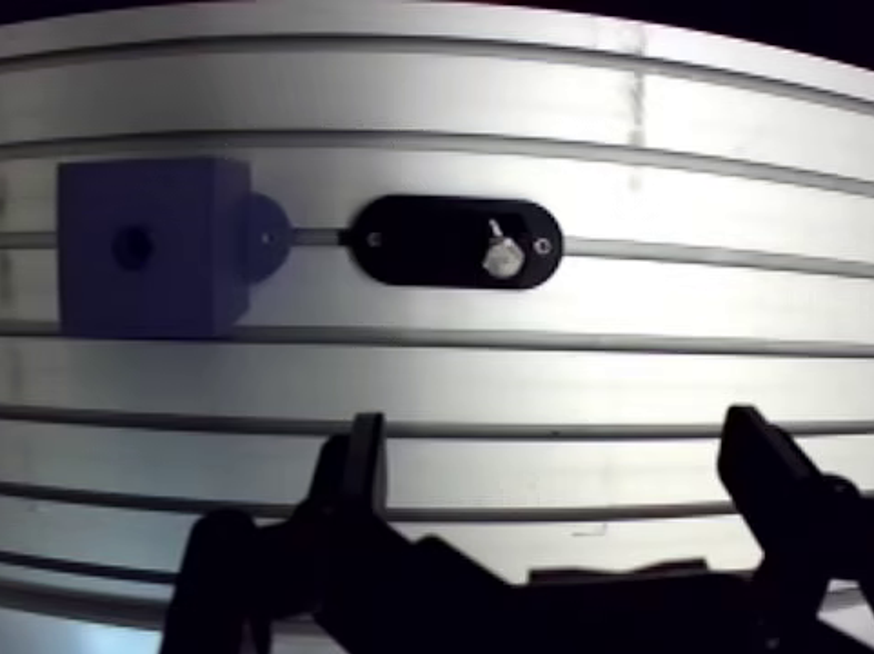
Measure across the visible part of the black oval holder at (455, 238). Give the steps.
Physical size ≈ 4.5 cm
Edge pixels: (449, 288), (453, 197)
Size in the image = √((453 - 449)² + (288 - 197)²) = 91 px
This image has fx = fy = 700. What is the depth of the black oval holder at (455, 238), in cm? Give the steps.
Distance from the camera = focal length × physical size / size in the image = 700 × 4.5 / 91 = 34.6 cm
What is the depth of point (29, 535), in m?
0.370
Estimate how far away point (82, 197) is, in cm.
26.4
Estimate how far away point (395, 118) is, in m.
0.333
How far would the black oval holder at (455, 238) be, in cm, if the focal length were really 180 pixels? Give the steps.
Distance from the camera = focal length × physical size / size in the image = 180 × 4.5 / 91 = 8.9 cm
